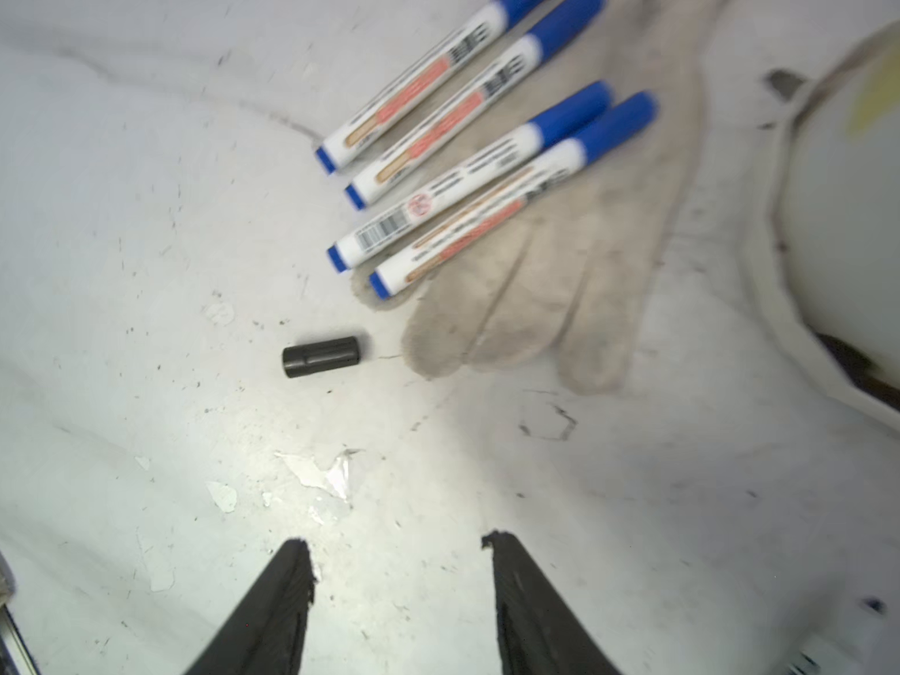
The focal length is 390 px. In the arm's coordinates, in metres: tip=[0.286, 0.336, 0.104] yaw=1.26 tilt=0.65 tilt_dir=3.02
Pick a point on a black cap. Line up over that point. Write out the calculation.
Black cap: at (321, 356)
Going straight down, the gripper lands at: (417, 487)
Error right in the picture ≈ -0.042 m
Error up in the picture ≈ 0.055 m
Picture right, in the arm's axes = (cos(yaw), sin(yaw)) = (cos(1.26), sin(1.26)) = (0.306, 0.952)
Picture up, in the arm's axes = (-sin(yaw), cos(yaw)) = (-0.952, 0.306)
Move = error right × picture right + error up × picture up = -0.042 × (0.306, 0.952) + 0.055 × (-0.952, 0.306) = (-0.065, -0.023) m
Goal = tip + move = (0.286, 0.336) + (-0.065, -0.023) = (0.221, 0.313) m
Length of the move = √((-0.065)² + (-0.023)²) = 0.069 m
Lined up already (within 0.02 m)? 0.069 ≥ 0.02, so no
